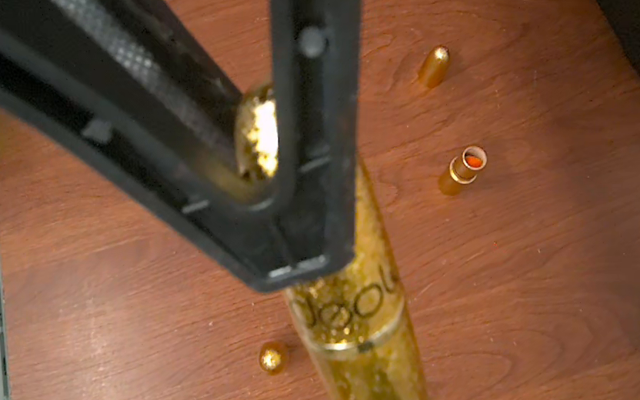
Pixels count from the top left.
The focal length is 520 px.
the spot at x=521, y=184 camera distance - 40.6 cm
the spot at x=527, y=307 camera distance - 38.5 cm
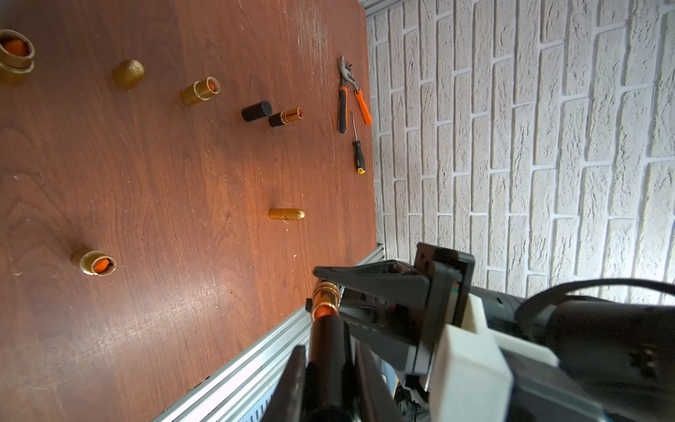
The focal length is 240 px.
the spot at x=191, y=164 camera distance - 30.8 cm
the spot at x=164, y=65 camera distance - 28.1 cm
